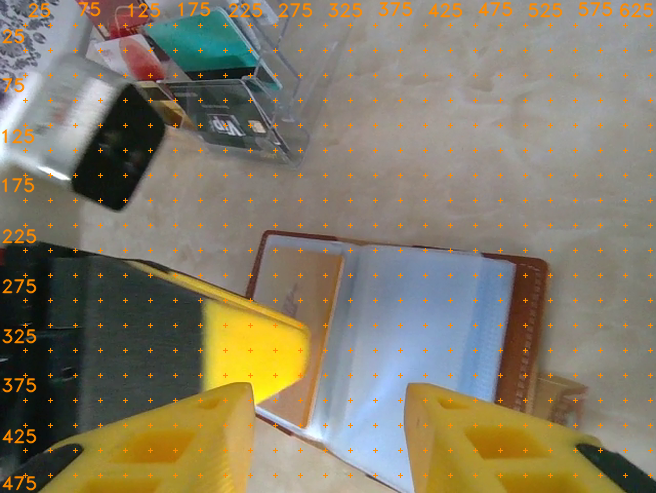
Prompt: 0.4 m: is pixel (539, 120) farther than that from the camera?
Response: no

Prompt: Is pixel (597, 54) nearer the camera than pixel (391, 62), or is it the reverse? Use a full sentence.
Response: Measured from the camera, the closer of pixel (597, 54) and pixel (391, 62) is pixel (597, 54).

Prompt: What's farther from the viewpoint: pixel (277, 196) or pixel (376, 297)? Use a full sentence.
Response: Given pixel (277, 196) and pixel (376, 297), the farther one from the lens is pixel (277, 196).

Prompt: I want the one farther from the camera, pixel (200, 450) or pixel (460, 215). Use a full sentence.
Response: Comparing pixel (460, 215) and pixel (200, 450), the more distant object is pixel (460, 215).

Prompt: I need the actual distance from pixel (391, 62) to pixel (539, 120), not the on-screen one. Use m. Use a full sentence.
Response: The straight-line distance between pixel (391, 62) and pixel (539, 120) is 0.092 m.

